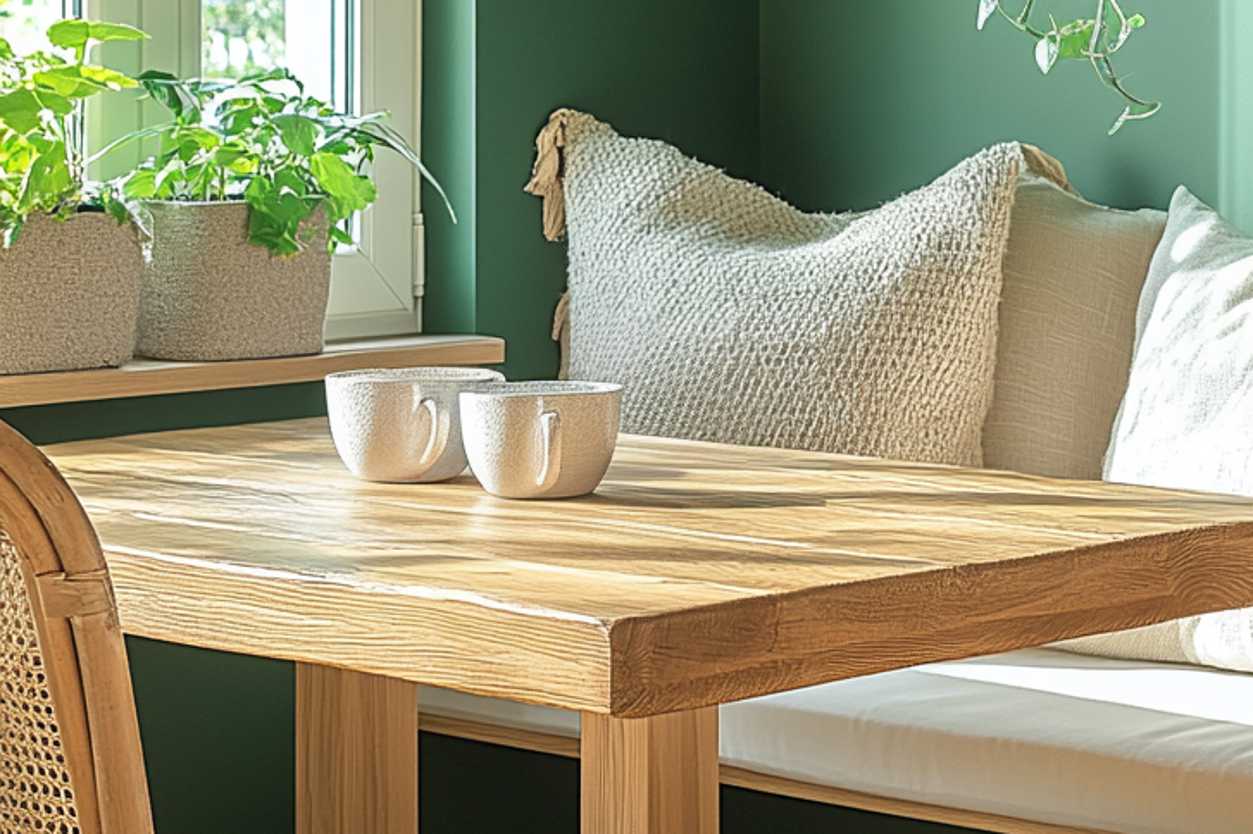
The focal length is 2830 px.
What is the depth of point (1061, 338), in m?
3.250
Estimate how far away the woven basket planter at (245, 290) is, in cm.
310.4
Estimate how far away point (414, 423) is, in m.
2.316
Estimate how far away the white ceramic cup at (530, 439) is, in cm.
222.3
